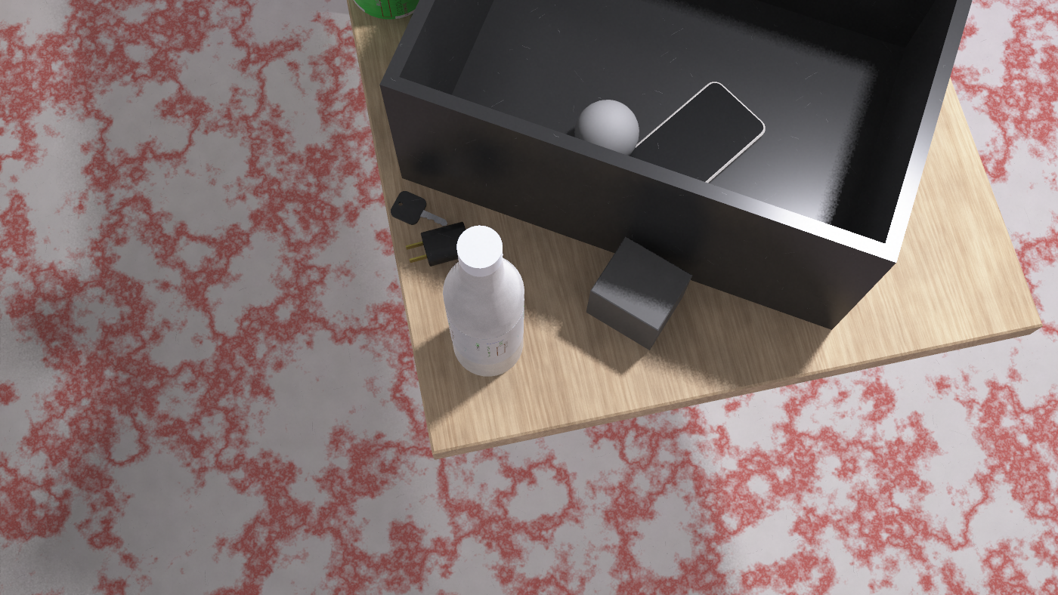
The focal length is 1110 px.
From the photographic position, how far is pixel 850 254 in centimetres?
80.4

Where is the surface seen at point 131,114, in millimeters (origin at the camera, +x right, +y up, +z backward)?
(-717, 330, -1994)

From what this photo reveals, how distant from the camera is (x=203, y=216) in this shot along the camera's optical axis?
1.934 meters

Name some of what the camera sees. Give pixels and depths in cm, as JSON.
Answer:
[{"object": "phone", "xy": [702, 135], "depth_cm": 99.6}, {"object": "box", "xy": [637, 293], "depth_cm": 89.7}]

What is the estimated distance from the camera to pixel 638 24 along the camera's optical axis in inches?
40.95

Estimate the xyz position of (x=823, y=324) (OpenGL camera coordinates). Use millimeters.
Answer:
(252, -23, -947)

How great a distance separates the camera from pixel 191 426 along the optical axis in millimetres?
1818

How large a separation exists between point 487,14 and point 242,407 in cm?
100.5

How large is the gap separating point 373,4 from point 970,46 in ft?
4.692

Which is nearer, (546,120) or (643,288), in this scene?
(643,288)

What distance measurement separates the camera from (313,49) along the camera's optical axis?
2.039 metres

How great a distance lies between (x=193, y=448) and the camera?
1807mm

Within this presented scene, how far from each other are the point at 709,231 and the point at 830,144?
0.217 meters

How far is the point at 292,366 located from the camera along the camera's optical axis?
1851mm

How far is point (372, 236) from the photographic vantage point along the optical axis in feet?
6.316

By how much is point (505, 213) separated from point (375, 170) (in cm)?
102.8

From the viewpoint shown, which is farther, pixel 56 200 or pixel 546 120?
pixel 56 200

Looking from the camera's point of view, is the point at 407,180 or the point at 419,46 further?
the point at 407,180
